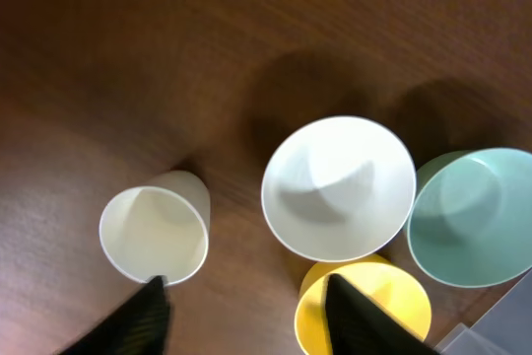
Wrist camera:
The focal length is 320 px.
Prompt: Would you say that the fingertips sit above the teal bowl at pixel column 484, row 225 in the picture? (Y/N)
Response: N.

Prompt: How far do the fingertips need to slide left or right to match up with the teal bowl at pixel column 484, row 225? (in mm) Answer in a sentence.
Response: The lateral offset of the teal bowl at pixel column 484, row 225 from the gripper fingertips is 224 millimetres right.

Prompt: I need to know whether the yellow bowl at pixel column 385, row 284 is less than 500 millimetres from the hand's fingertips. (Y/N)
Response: Y

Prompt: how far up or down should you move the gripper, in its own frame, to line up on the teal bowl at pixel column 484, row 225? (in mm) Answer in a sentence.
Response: The up/down offset of the teal bowl at pixel column 484, row 225 from the tool axis, in the gripper's frame, is 101 millimetres down.

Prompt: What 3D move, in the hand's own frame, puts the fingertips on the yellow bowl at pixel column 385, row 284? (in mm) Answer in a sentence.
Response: In gripper coordinates, the offset from the fingertips to the yellow bowl at pixel column 385, row 284 is 135 millimetres right, 162 millimetres down and 168 millimetres forward.

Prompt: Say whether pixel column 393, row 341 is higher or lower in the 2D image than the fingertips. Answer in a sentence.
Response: In the 2D image, pixel column 393, row 341 appears lower than the fingertips.

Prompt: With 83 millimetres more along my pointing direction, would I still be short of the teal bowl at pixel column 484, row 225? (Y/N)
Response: Y

